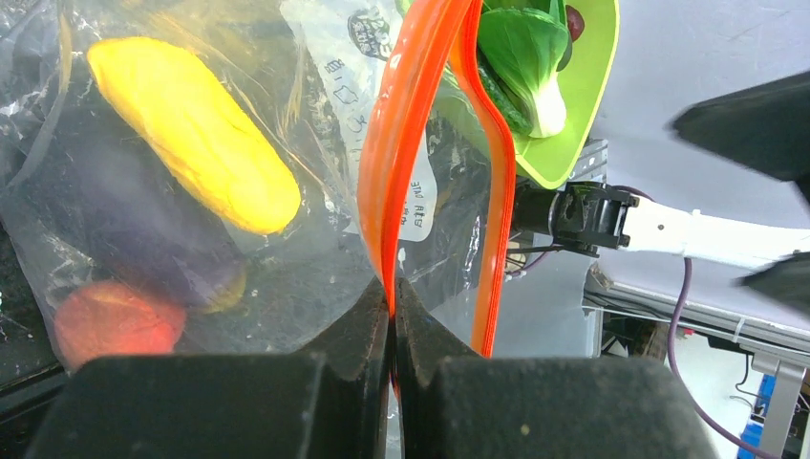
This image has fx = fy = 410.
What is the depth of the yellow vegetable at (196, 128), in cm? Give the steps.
Physical size ≈ 4.8 cm
Edge pixels: (162, 160), (231, 98)
Size in the image = sqrt((231 - 162)^2 + (160 - 98)^2) = 93 px
Depth = focal length * physical size / size in the image = 410 * 4.8 / 93 = 21.2 cm
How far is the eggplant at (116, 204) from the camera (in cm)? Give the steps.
Physical size ≈ 13.8 cm
Edge pixels: (51, 140), (223, 308)
Size in the image = sqrt((223 - 51)^2 + (308 - 140)^2) = 240 px
Depth = focal length * physical size / size in the image = 410 * 13.8 / 240 = 23.6 cm
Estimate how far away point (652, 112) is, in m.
0.684
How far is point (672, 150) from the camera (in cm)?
68.3
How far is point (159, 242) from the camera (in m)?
0.240
